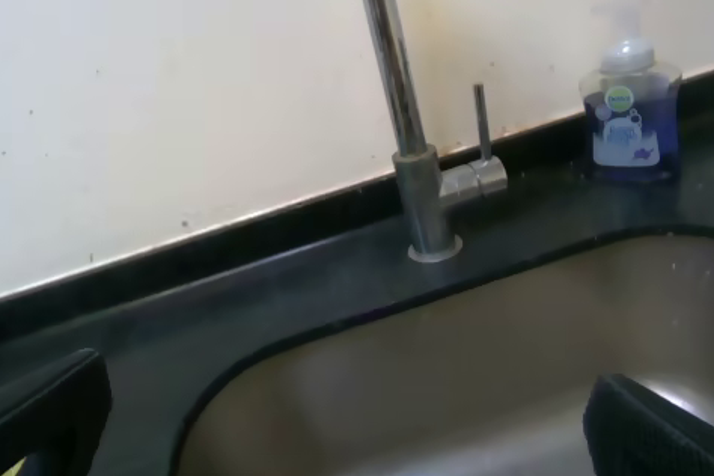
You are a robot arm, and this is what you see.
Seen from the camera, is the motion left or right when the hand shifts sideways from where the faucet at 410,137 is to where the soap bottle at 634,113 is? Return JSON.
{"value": "right"}
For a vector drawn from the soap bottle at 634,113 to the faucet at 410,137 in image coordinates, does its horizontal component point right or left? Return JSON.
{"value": "left"}
